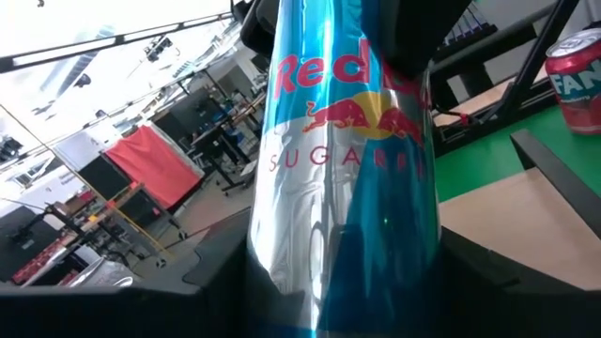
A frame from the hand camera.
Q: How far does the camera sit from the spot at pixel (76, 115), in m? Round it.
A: About 4.4 metres from the camera.
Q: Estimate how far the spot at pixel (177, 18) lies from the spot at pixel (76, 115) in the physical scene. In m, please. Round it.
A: 2.1 metres or so.
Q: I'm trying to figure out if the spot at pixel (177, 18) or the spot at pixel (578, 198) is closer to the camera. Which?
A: The spot at pixel (578, 198) sits closer.
